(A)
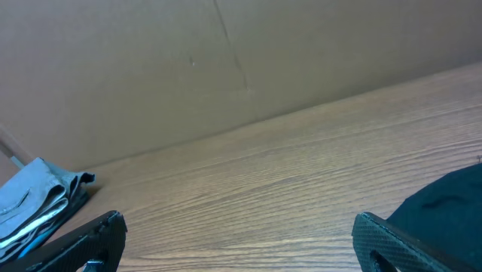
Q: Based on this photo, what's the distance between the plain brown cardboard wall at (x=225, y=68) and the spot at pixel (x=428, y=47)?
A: Approx. 17.3 inches
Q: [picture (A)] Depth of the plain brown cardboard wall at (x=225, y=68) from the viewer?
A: Approx. 22.9 inches
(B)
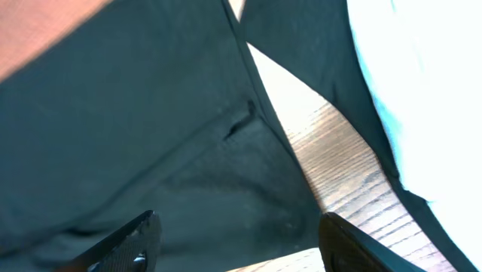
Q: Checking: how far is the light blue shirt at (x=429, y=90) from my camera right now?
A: Approx. 6.8 inches
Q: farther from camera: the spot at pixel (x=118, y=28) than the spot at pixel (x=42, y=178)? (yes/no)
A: No
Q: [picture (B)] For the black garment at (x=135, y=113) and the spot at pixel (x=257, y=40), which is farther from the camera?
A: The black garment at (x=135, y=113)
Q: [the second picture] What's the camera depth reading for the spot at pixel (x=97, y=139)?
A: Approx. 11.1 inches
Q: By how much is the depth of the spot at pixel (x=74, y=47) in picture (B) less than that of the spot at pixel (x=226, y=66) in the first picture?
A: 12.0 inches
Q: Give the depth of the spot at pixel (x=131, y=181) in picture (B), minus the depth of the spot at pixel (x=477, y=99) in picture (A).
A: -5.0 inches
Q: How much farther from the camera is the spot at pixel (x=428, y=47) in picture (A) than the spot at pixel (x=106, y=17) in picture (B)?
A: 10.0 inches
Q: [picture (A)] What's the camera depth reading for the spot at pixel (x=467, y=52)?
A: Approx. 20.1 inches
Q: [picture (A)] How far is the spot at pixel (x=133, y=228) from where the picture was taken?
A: Approx. 17.4 inches
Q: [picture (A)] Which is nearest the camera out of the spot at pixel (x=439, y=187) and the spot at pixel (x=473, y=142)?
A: The spot at pixel (x=439, y=187)
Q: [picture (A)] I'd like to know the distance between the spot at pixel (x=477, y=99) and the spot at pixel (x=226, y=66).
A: Approx. 18.6 inches
